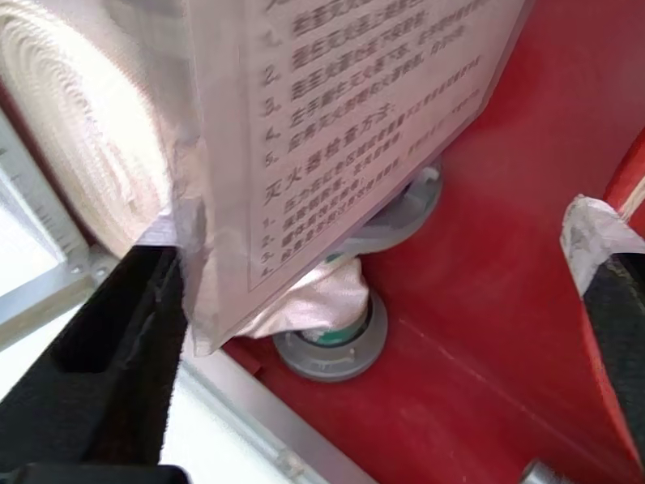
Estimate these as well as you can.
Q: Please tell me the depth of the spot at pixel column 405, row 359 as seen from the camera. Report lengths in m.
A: 0.481 m
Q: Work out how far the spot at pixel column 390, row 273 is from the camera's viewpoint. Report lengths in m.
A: 0.457 m
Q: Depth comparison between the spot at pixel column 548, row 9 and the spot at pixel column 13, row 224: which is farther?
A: the spot at pixel column 13, row 224
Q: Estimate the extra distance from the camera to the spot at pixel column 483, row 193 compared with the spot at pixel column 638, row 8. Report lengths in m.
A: 0.132 m
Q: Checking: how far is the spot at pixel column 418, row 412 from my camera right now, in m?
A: 0.456 m
